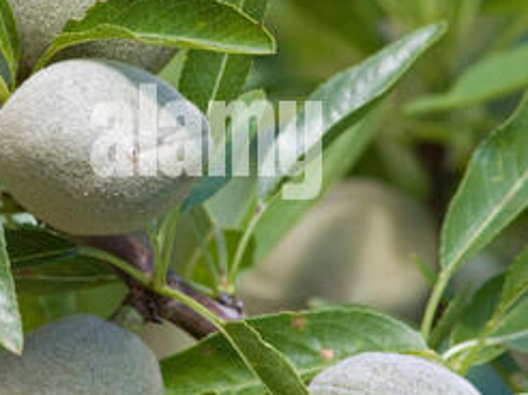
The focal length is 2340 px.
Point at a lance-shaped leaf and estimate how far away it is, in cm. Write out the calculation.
Pixel: (290, 342)
Edge pixels: (164, 385), (406, 325)
Size in pixels = sqrt((406 - 164)**2 + (385 - 325)**2) = 249 px
True size ~ 4.0 cm
Distance = focal length * true size / size in pixels = 2340 * 4.0 / 249 = 37.6 cm
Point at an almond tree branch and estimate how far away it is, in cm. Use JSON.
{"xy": [226, 308], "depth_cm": 38.1}
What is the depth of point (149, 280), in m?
0.36
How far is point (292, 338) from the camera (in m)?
0.37
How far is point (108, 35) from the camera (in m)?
0.33
